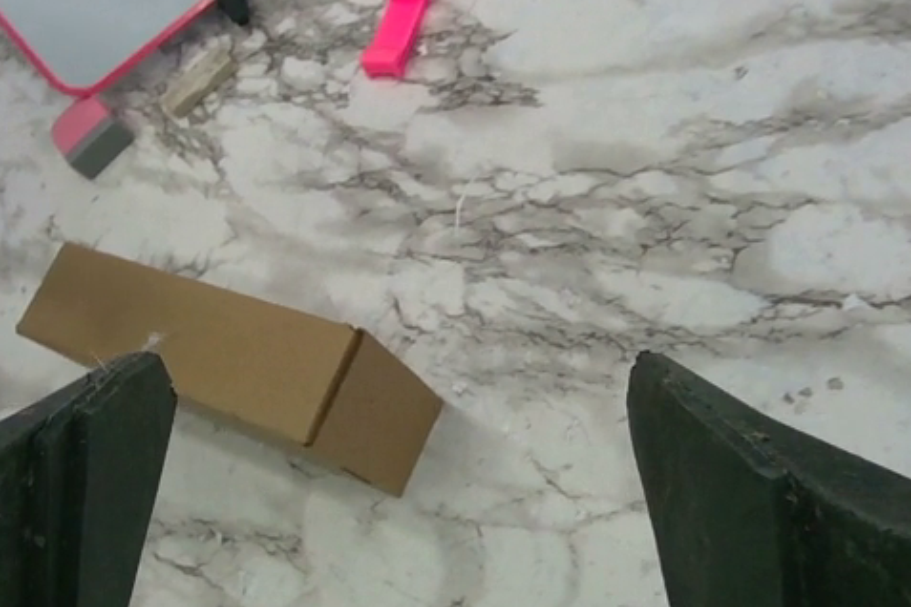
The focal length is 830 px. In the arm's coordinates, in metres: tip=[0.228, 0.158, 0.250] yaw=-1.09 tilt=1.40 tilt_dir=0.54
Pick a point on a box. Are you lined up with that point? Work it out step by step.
Box: at (224, 355)
Spot straight below the gripper: (615, 571)
Error right in the image ≈ -0.136 m
Error up in the image ≈ 0.080 m
Image right, in the arm's axes = (cos(yaw), sin(yaw)) = (cos(-1.09), sin(-1.09)) = (0.462, -0.887)
Image up, in the arm's axes = (-sin(yaw), cos(yaw)) = (0.887, 0.462)
Move = error right · image right + error up · image up = -0.136 · (0.462, -0.887) + 0.080 · (0.887, 0.462) = (0.008, 0.158) m
Goal = tip + move = (0.228, 0.158) + (0.008, 0.158) = (0.236, 0.316) m
Length of the move = √(0.008² + 0.158²) = 0.158 m
Lined up (within 0.02 m)? 0.158 ≥ 0.02, so no
